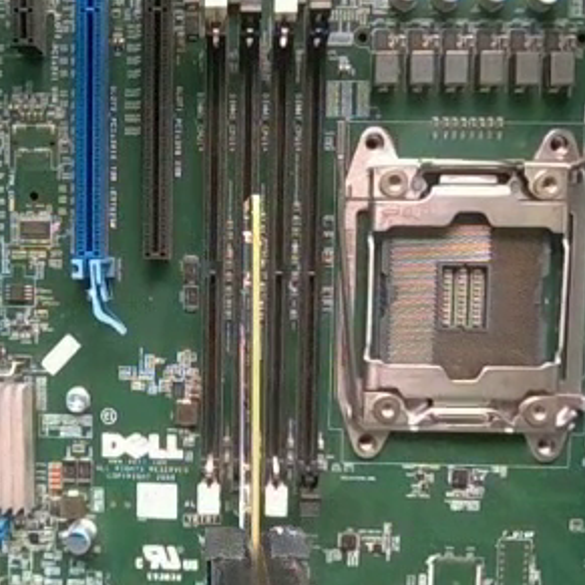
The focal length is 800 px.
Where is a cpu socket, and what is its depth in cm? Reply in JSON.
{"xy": [463, 254], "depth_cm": 24.4}
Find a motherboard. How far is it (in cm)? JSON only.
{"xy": [133, 296], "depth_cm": 25.4}
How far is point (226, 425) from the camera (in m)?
0.252
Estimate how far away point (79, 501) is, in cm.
26.0
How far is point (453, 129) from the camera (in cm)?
24.4
